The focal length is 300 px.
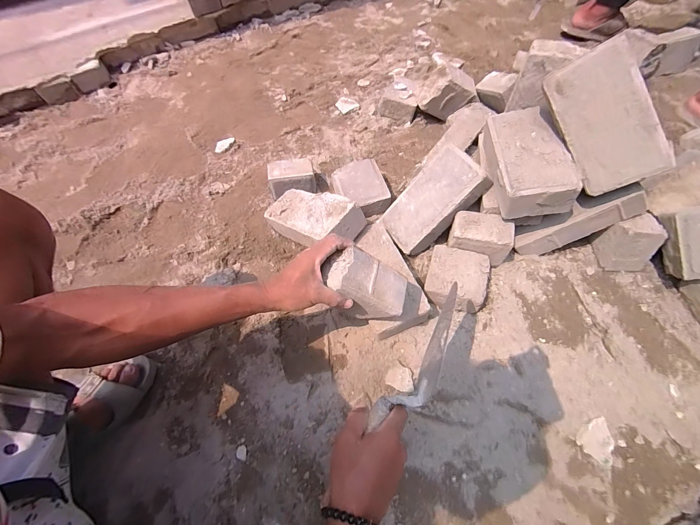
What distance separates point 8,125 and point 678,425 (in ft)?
5.71

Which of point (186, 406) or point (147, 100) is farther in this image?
point (147, 100)

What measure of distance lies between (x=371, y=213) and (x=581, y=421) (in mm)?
509

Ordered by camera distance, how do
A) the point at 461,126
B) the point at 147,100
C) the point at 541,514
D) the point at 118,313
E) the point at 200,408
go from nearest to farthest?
1. the point at 118,313
2. the point at 541,514
3. the point at 200,408
4. the point at 461,126
5. the point at 147,100

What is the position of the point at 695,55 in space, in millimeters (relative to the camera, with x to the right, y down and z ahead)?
(1002, -600, 867)

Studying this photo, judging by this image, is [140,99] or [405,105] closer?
[405,105]

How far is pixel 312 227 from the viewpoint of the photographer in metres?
0.55

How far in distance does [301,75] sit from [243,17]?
1.281 feet

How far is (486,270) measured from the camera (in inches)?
21.79

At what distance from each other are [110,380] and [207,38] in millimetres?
1191

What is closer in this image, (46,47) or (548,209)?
(548,209)

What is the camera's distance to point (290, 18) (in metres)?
1.15

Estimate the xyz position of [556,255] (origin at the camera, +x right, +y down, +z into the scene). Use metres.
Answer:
(0.421, -0.015, 0.611)

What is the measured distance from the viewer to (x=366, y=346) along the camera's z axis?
1.774 feet

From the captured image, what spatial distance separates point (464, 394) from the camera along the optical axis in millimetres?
489

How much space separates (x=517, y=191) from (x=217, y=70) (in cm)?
106.3

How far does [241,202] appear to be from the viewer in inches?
28.96

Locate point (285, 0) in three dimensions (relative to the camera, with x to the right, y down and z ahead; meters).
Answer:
(-0.245, -0.995, 1.136)

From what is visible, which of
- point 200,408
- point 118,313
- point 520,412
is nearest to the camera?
point 118,313

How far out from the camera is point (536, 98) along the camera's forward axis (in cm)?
58.2

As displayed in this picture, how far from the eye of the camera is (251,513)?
1.396ft

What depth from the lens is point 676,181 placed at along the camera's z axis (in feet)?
1.64

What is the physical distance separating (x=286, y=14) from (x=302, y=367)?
130.5 centimetres
